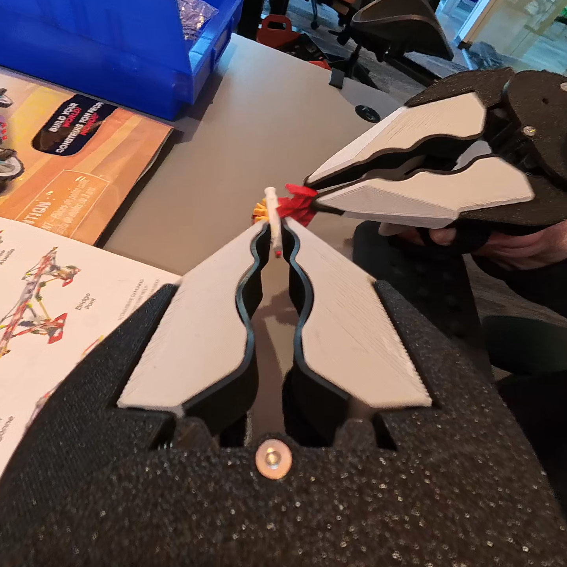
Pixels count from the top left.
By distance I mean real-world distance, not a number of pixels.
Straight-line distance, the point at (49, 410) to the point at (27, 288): 4.8 inches.
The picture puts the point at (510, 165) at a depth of 5.9 inches.
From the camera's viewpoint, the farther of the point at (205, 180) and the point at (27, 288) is the point at (205, 180).
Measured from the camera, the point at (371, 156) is 5.6 inches away.
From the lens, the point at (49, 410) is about 2.5 inches away.
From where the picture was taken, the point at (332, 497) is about 2.0 inches away.
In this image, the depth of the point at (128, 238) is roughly 8.2 inches.
